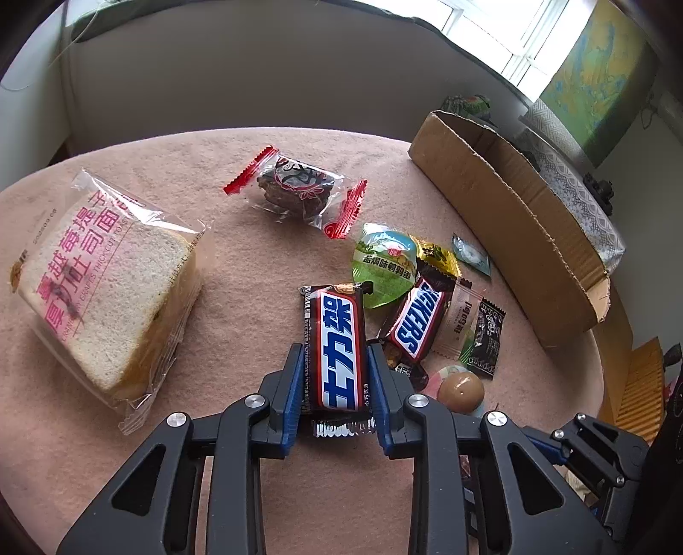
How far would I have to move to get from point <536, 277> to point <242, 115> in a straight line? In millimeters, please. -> 693 millimetres
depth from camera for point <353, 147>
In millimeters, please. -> 239 millimetres
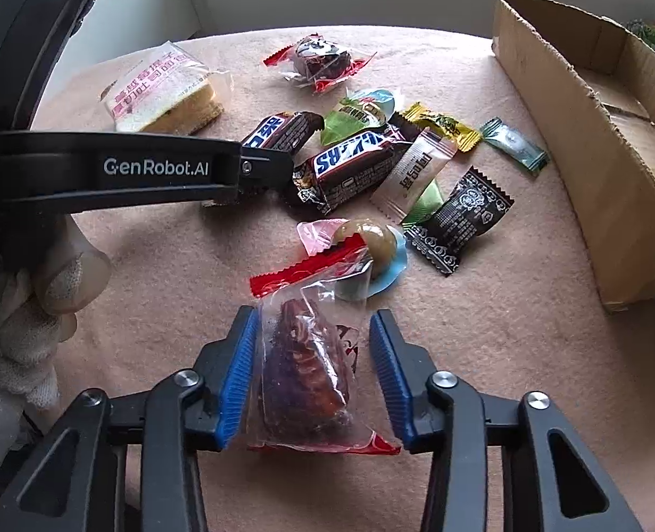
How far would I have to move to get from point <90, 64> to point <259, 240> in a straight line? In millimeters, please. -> 596 millimetres
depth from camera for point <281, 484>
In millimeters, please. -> 104 millimetres
